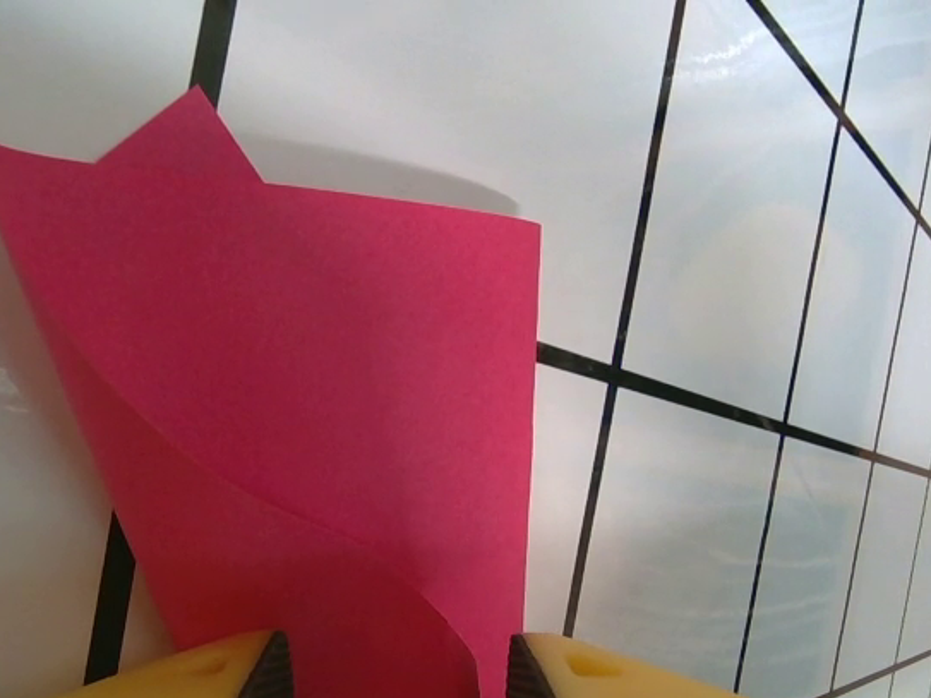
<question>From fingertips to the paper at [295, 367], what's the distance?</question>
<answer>roughly 4.3 cm</answer>
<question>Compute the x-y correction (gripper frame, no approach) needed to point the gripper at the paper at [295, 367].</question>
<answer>1.4 cm to the left / 3.7 cm up</answer>
